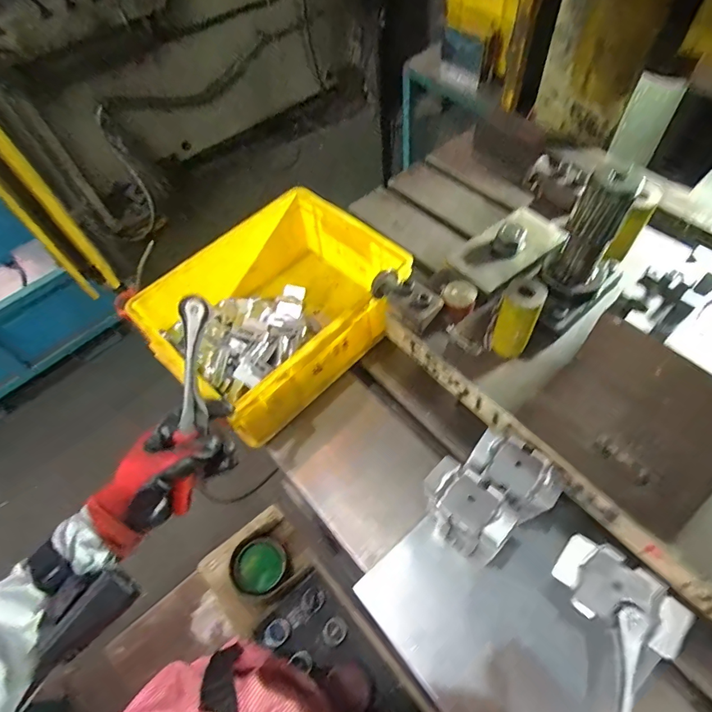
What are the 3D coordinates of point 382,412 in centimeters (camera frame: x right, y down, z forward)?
(3.9, 8.2, 64.3)

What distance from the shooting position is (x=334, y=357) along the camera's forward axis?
647 millimetres

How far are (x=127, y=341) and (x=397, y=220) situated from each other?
1695mm

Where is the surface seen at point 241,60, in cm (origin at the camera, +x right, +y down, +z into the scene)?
(-60.5, -156.2, 235.1)

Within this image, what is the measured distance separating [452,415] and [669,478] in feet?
0.866

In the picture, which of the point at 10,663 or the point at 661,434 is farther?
the point at 661,434

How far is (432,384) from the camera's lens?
65.7cm

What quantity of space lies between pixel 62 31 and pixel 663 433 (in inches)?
93.50

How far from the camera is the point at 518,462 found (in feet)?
1.540

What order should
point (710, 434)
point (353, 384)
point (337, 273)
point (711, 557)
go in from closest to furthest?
point (711, 557) < point (710, 434) < point (353, 384) < point (337, 273)

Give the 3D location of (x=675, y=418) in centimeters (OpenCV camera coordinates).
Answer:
(33.3, 6.5, 46.3)

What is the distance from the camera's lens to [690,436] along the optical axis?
45.3cm

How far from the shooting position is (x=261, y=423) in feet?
2.043

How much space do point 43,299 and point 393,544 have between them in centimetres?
179.7

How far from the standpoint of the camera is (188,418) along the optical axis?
1.410 feet

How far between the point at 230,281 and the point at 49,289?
1.403 meters

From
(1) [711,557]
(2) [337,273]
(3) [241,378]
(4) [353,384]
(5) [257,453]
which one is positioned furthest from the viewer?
(5) [257,453]

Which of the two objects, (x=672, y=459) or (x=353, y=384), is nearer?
(x=672, y=459)

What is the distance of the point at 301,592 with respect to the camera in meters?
0.643

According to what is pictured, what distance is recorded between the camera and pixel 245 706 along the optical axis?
408mm

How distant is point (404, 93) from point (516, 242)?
3.908ft

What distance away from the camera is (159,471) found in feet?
1.315

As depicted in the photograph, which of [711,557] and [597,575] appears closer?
[597,575]
